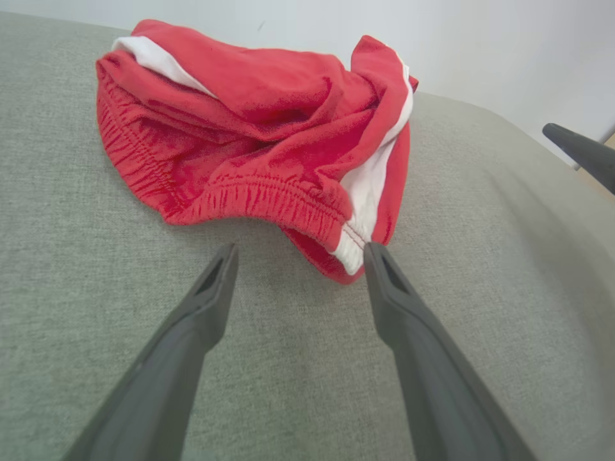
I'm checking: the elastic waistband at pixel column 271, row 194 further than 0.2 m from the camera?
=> No
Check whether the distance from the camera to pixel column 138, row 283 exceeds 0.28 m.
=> No
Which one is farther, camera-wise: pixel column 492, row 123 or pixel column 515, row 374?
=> Pixel column 492, row 123
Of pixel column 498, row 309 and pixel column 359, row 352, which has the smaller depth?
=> Pixel column 359, row 352
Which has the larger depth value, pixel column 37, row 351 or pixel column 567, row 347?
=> Pixel column 567, row 347
